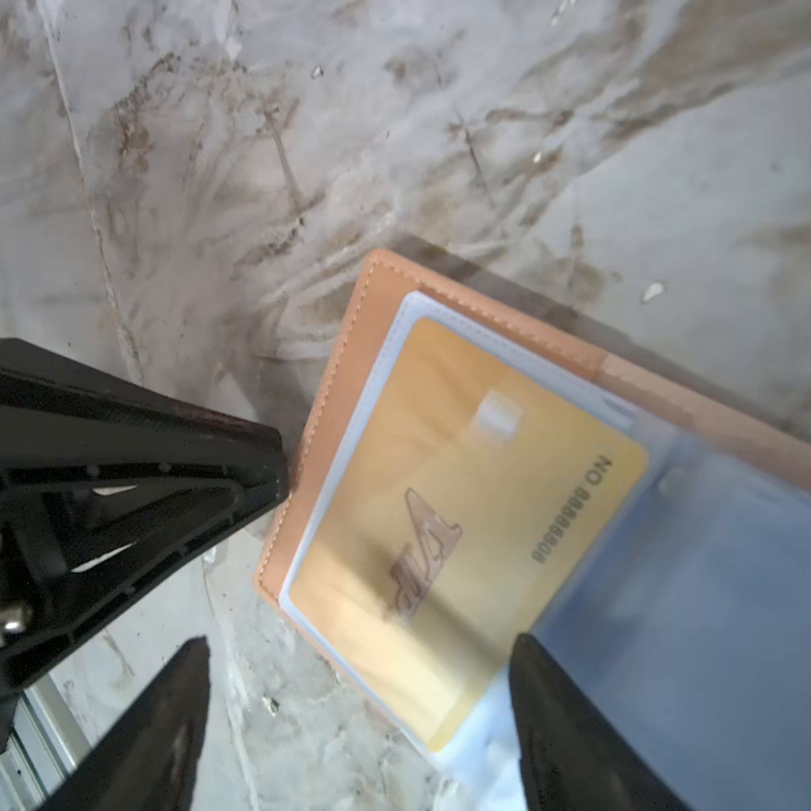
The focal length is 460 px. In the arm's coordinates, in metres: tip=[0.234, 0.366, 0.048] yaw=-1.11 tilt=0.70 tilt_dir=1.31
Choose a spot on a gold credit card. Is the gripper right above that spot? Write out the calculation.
Gold credit card: pixel (488, 480)
Going straight down, the gripper lands at: (405, 623)
Error right in the picture ≈ 0.021 m
Error up in the picture ≈ 0.035 m
Picture right, in the arm's axes = (cos(yaw), sin(yaw)) = (cos(-1.11), sin(-1.11)) = (0.445, -0.896)
Picture up, in the arm's axes = (-sin(yaw), cos(yaw)) = (0.896, 0.445)
Move = error right × picture right + error up × picture up = 0.021 × (0.445, -0.896) + 0.035 × (0.896, 0.445) = (0.041, -0.003) m
New position = tip + move = (0.234, 0.366) + (0.041, -0.003) = (0.275, 0.363) m
Distance to move = √(0.041² + (-0.003)²) = 0.041 m
Lined up (within 0.02 m)? 0.041 ≥ 0.02, so no
